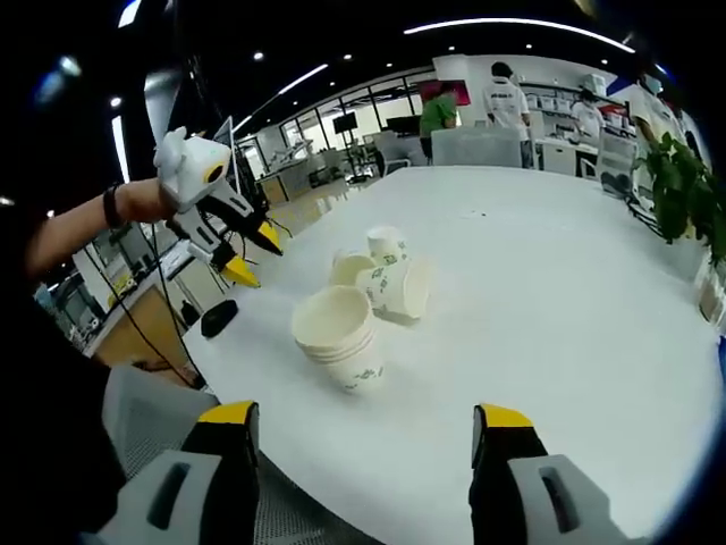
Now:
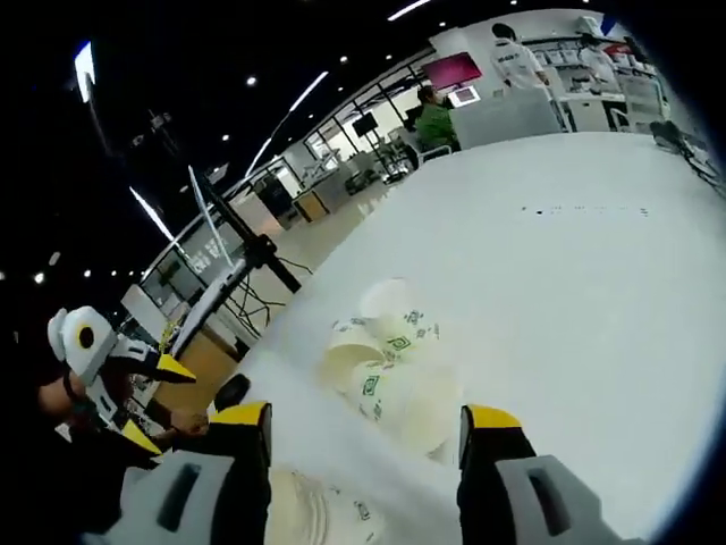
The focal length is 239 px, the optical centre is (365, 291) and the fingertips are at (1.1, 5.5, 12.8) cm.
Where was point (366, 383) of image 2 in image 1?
[373, 273]
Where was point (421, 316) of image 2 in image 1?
[405, 247]
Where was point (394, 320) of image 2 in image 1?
[390, 243]
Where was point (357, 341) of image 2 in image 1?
[363, 254]
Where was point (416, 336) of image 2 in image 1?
[401, 258]
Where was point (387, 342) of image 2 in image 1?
[383, 257]
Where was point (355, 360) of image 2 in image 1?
[360, 267]
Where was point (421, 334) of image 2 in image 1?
[404, 257]
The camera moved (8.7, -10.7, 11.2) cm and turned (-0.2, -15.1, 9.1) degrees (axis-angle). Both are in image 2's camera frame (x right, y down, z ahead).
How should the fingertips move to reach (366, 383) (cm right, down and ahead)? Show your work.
Match in image 1: (373, 273)
Lens distortion: small
Without the rotation = (373, 273) rotated by (0.2, 15.1, -9.1) degrees = (435, 265)
Shift in y = 265 - 383 = -118 px
Pixels from centre = 265 - 291 = -26 px
Depth = (focal length * move down - pixels from centre * move ahead) / shift = (239 * (-10.7) - (-26) * 11.2) / (-118) = (-2557.3 - (-291.2)) / (-118) = -2266.1 / (-118) = 19.2 cm
Right of the camera ≈ 0.1 cm
Down from the camera ≈ 7.8 cm
From the fingertips = (right, down, depth) - fingertips = (0.1, 7.8, 19.2) - (1.1, 5.5, 12.8) = (-1.0, 2.3, 6.4) cm
Between the fingers? no
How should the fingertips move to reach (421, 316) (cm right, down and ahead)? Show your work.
Match in image 1: (405, 247)
Lens distortion: small
Without the rotation = (405, 247) rotated by (0.2, 15.1, -9.1) degrees = (466, 231)
Shift in y = 231 - 316 = -85 px
Pixels from centre = 231 - 291 = -60 px
Depth = (focal length * move down - pixels from centre * move ahead) / shift = (239 * (-10.7) - (-60) * 11.2) / (-85) = (-2557.3 - (-672)) / (-85) = -1885.3 / (-85) = 22.2 cm
Right of the camera = (x - centre x) * depth / focal length = (421 - 365) * 22.2 / 239 = 5.2 cm
Down from the camera = (y - centre y) * depth / focal length = (316 - 291) * 22.2 / 239 = 2.3 cm
From the fingertips = (right, down, depth) - fingertips = (5.2, 2.3, 22.2) - (1.1, 5.5, 12.8) = (4.1, -3.2, 9.4) cm
Between the fingers? no
